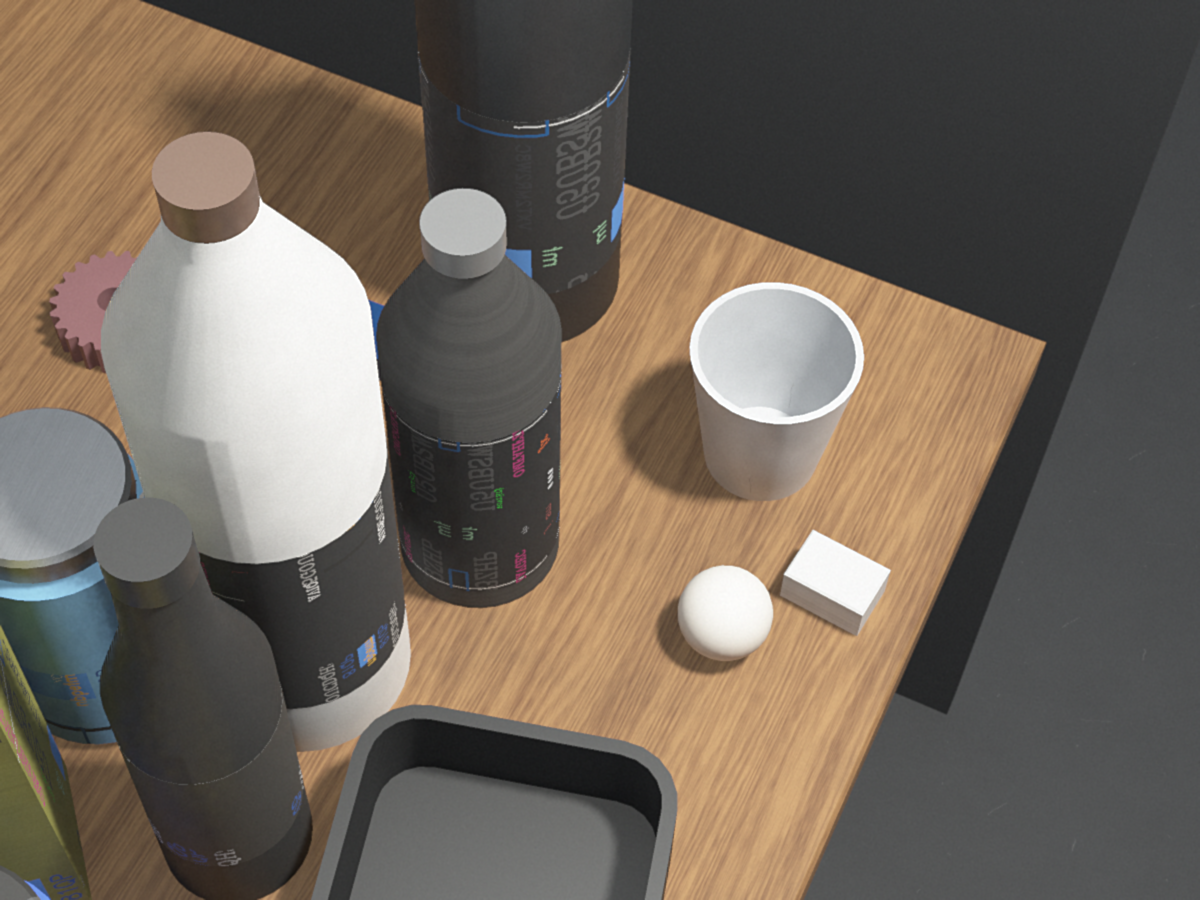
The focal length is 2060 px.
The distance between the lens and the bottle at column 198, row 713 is 68 cm.
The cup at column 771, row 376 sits 92 cm from the camera.
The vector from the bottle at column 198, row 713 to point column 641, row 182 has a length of 71 cm.
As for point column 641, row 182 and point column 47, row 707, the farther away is point column 641, row 182.
